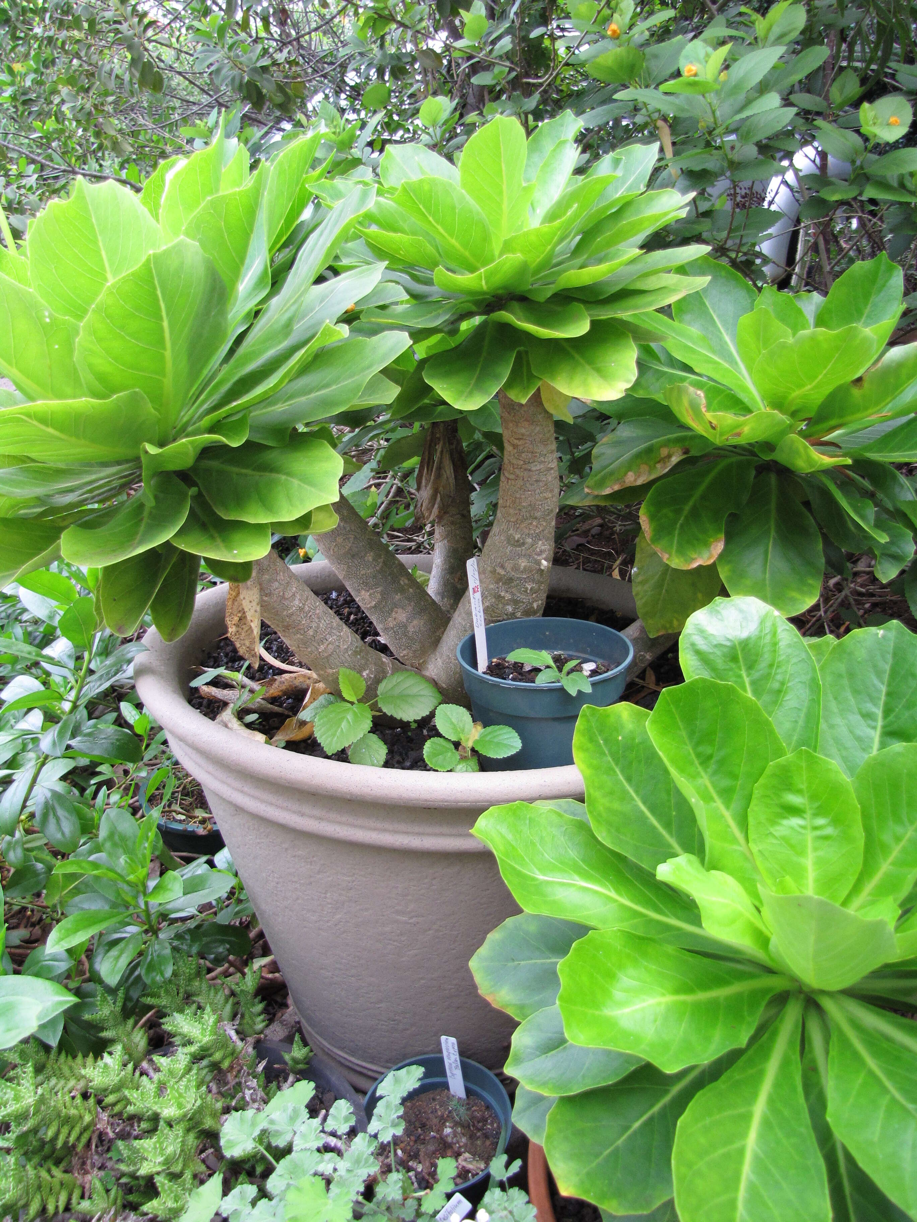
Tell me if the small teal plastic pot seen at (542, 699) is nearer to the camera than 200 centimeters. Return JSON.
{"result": true}
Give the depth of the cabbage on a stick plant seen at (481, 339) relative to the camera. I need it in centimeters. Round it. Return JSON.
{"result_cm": 71}
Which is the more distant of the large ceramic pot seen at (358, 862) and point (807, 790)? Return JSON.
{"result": "large ceramic pot seen at (358, 862)"}
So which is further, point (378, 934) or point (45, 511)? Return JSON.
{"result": "point (378, 934)"}
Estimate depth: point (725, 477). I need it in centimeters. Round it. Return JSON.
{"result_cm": 79}
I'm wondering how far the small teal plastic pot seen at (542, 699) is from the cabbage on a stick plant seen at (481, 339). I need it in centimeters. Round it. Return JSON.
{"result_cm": 28}
